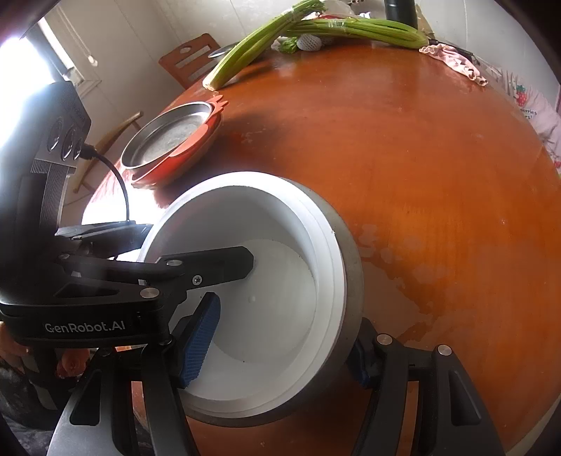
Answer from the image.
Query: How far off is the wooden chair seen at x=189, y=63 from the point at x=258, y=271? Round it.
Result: 127cm
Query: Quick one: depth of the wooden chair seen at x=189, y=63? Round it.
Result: 80cm
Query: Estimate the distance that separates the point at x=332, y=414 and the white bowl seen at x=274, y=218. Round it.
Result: 12cm
